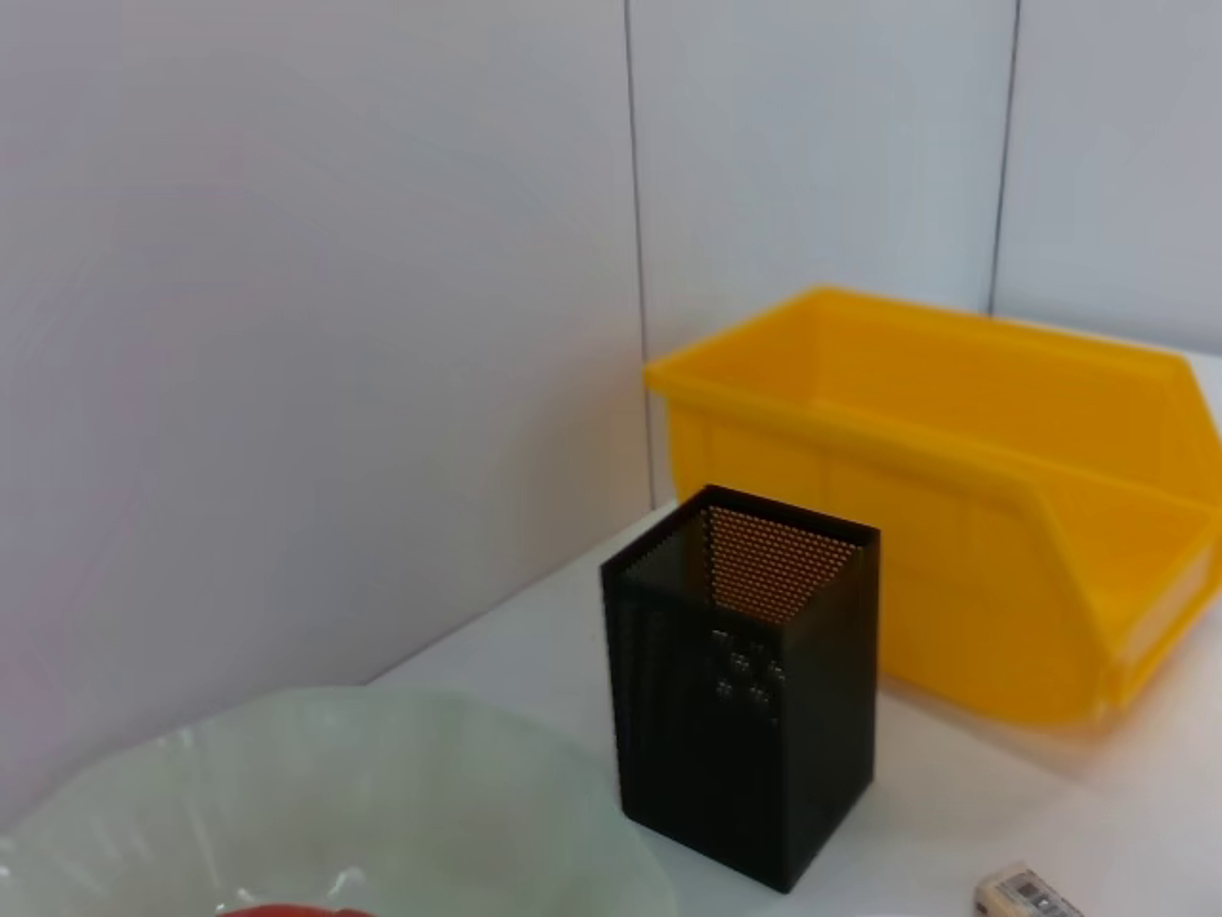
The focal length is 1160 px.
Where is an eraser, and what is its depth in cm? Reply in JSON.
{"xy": [1032, 891], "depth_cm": 38.2}
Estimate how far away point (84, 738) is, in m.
0.414
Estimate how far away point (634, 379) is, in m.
0.585
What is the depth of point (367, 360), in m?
0.456
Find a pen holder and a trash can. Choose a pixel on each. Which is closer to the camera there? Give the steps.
Pen holder: pixel (747, 711), depth ≈ 37.4 cm
Trash can: pixel (955, 503), depth ≈ 42.7 cm
Depths: 37.4 < 42.7
Closer to the camera: pen holder
